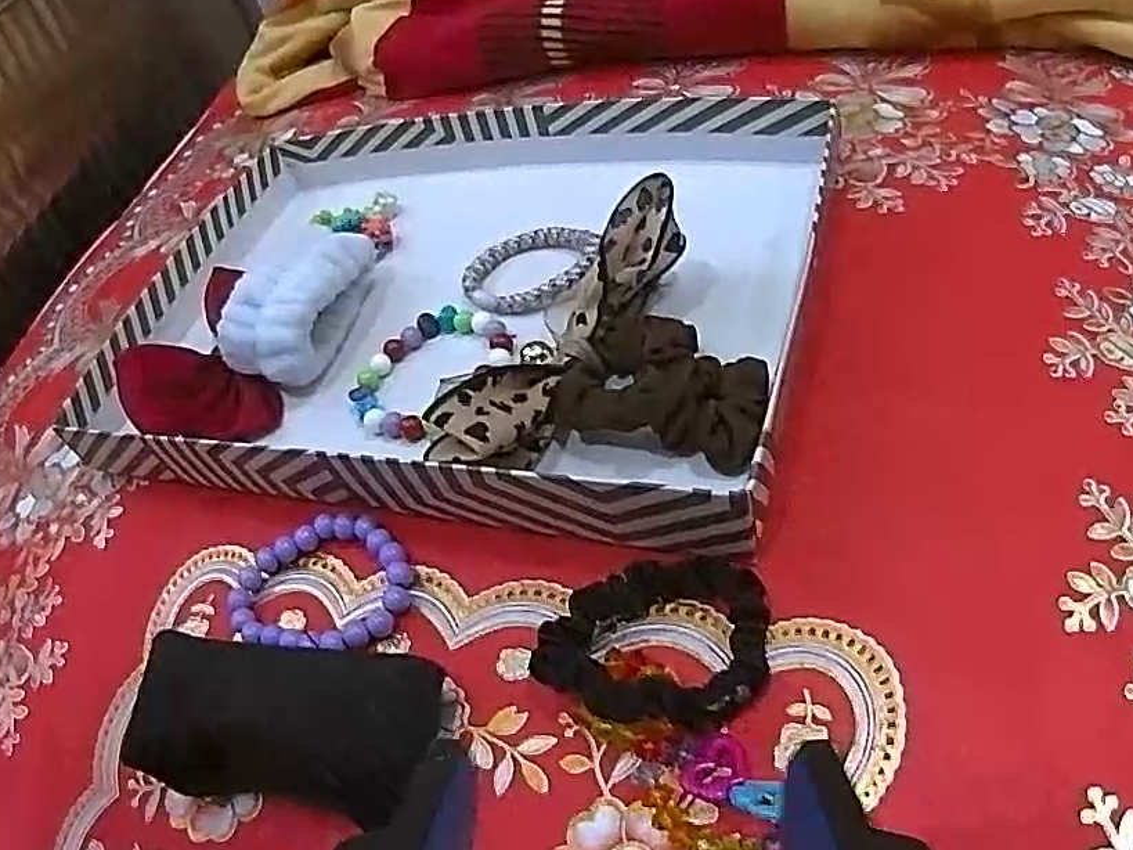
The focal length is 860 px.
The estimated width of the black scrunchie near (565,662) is 6.7 cm.
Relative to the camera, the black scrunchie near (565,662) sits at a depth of 24.2 cm.
